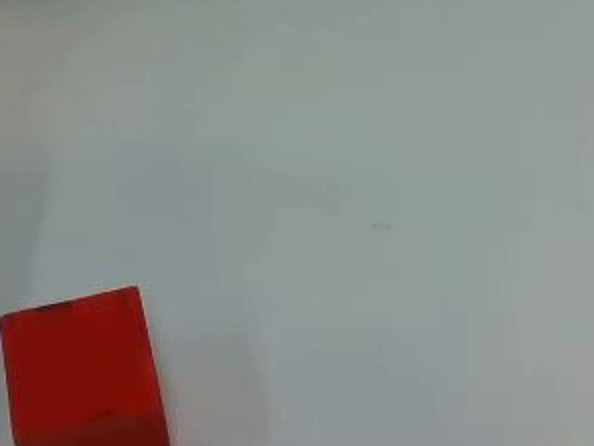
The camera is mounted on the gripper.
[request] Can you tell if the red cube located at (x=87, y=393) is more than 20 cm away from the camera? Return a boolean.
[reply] True
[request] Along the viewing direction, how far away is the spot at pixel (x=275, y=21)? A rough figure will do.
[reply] Approx. 58 cm
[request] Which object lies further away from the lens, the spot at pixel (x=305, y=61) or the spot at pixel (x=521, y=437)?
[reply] The spot at pixel (x=305, y=61)
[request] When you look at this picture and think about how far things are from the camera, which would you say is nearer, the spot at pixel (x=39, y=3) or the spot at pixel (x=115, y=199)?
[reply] The spot at pixel (x=115, y=199)
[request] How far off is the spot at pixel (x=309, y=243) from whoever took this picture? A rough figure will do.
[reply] Approx. 49 cm
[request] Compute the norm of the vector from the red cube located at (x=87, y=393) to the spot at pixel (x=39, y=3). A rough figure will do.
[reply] Approx. 26 cm
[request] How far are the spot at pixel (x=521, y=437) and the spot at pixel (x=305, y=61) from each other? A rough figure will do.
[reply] Approx. 21 cm
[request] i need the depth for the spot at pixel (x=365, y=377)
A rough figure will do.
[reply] Approx. 45 cm
